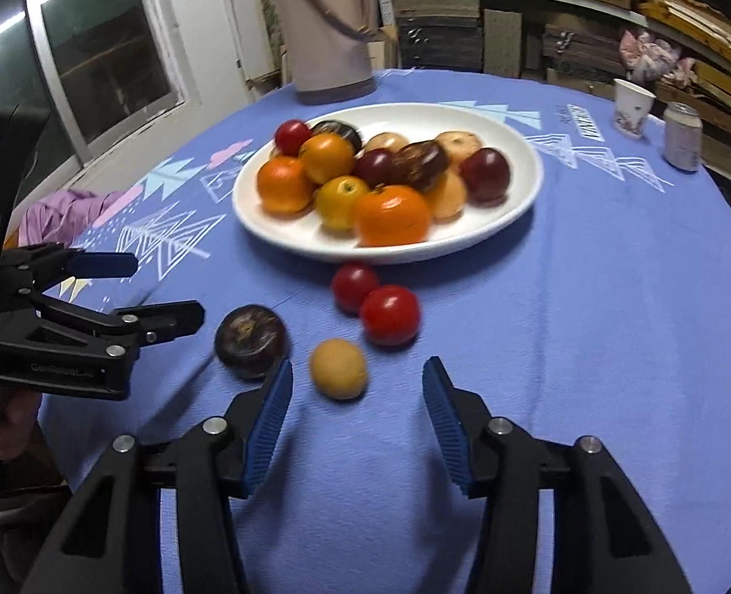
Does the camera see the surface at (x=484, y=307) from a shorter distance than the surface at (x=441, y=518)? No.
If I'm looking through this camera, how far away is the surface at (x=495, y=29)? About 898 millimetres.
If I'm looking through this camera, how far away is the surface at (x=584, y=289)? About 168 millimetres.
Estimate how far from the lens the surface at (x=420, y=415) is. About 139 millimetres.
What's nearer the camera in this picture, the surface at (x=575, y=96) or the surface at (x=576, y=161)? The surface at (x=576, y=161).
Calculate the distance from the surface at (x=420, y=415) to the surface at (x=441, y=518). About 50 millimetres.
